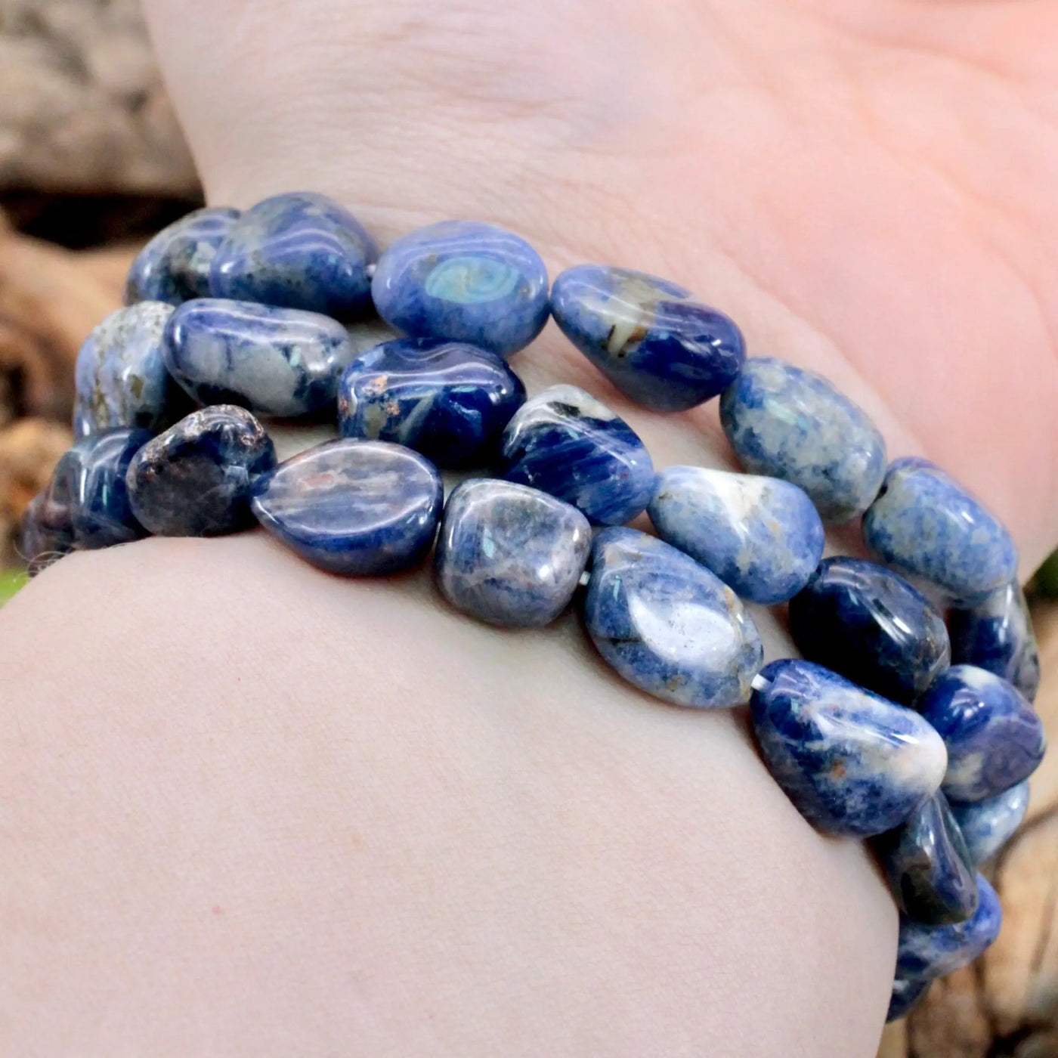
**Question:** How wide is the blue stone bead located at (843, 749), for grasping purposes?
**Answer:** 0.9 centimetres

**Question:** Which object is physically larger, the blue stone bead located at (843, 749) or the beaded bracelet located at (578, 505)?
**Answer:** the beaded bracelet

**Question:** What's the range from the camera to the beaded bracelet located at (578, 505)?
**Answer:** 9.2 centimetres

